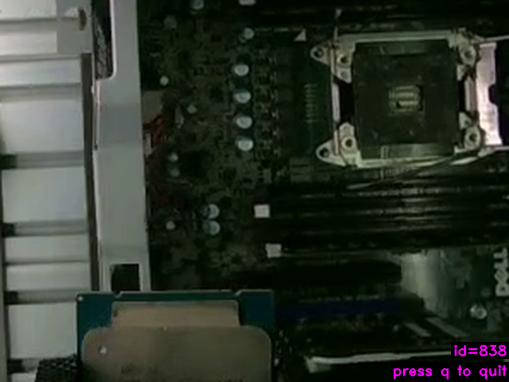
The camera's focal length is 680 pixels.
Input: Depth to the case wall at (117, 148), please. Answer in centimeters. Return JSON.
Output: {"result_cm": 22.4}
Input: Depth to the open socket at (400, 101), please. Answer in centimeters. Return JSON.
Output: {"result_cm": 39.4}
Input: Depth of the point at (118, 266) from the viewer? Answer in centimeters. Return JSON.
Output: {"result_cm": 22.8}
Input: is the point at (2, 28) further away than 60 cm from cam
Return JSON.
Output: {"result": false}
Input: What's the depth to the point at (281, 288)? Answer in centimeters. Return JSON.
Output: {"result_cm": 38.7}
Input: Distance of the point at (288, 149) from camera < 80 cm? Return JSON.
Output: {"result": true}
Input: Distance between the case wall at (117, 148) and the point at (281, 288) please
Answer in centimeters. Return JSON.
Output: {"result_cm": 18.6}
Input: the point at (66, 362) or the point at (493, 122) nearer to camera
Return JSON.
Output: {"result": "point at (66, 362)"}
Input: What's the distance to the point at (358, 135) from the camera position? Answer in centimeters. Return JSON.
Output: {"result_cm": 39.1}
